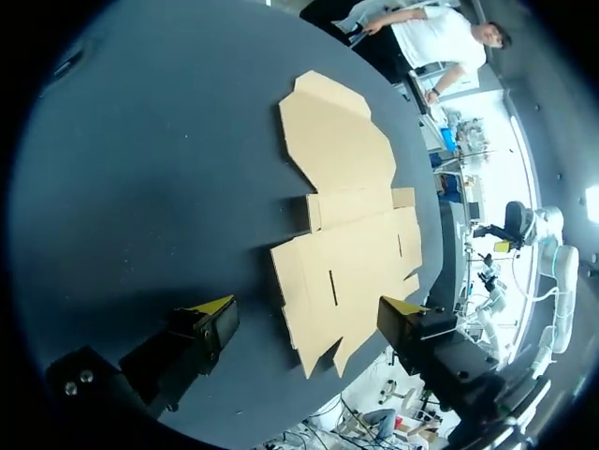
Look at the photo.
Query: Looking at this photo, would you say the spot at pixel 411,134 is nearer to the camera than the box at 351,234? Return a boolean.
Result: false
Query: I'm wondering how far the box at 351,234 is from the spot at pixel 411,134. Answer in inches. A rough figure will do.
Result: 19 inches
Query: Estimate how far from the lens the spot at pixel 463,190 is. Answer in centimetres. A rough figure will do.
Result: 296 centimetres
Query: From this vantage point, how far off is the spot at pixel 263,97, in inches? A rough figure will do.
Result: 7 inches
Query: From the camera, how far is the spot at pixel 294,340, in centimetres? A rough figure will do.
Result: 15 centimetres
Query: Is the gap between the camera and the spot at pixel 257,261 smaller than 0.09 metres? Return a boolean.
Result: false
